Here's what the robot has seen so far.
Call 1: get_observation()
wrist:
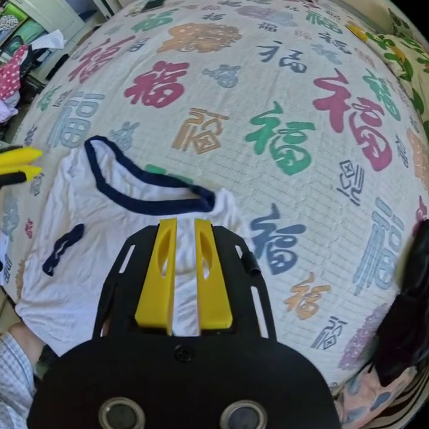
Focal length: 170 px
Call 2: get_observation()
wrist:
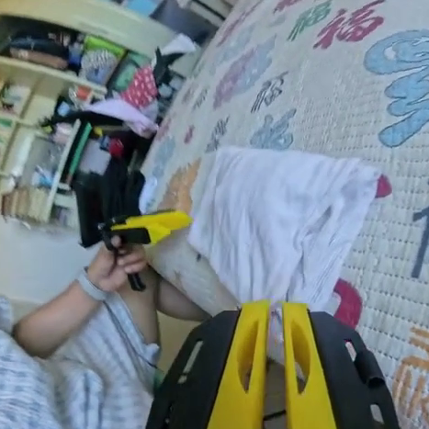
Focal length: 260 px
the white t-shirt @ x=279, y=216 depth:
8 in.
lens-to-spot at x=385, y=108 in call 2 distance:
7 in.
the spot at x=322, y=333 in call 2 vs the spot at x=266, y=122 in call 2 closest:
The spot at x=322, y=333 in call 2.
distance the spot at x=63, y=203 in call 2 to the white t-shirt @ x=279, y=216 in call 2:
86 in.
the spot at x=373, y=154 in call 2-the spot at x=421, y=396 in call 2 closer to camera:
The spot at x=421, y=396 in call 2.
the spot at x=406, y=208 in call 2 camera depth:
6 in.
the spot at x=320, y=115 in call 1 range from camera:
8 in.
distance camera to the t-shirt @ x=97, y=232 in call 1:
8 in.
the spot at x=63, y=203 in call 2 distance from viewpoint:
78 in.
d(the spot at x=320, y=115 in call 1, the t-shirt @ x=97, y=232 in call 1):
15 in.
